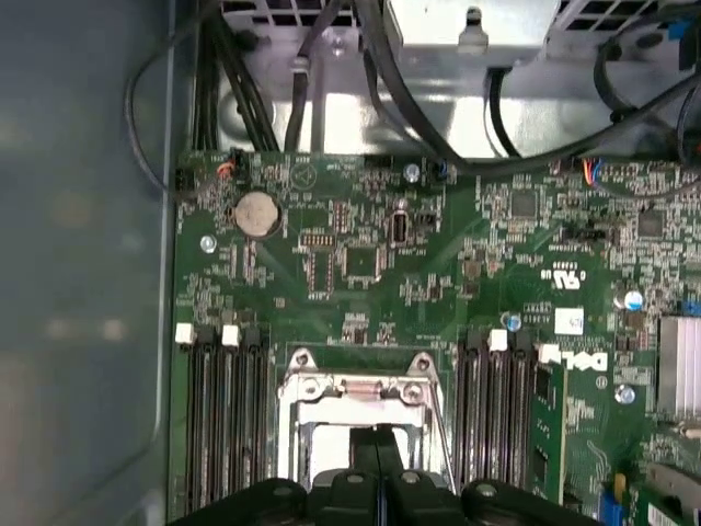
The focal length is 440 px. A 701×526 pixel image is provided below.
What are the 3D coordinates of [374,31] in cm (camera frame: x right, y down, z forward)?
(0.8, -7.3, 13.3)

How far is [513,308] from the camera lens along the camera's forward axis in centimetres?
20.0

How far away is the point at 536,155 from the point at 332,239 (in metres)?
0.10

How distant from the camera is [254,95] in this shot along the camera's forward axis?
0.21 meters

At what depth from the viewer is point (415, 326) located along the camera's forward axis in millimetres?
201

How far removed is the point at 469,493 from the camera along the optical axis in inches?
4.03

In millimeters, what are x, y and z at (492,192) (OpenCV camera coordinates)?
(66, -35, 200)

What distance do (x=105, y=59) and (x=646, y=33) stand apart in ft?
0.78

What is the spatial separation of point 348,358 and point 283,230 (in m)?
0.07

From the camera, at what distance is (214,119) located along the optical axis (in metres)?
0.22

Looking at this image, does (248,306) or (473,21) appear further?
(248,306)

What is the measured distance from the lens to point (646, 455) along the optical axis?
19.7 cm

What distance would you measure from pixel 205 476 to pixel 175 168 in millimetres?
144

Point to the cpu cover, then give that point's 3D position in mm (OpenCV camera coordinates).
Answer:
(330, 386), at (-8, 54, 197)

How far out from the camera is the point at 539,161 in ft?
0.63

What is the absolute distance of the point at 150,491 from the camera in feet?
0.64

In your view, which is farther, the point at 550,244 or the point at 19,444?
the point at 550,244

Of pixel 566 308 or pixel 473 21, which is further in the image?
pixel 566 308
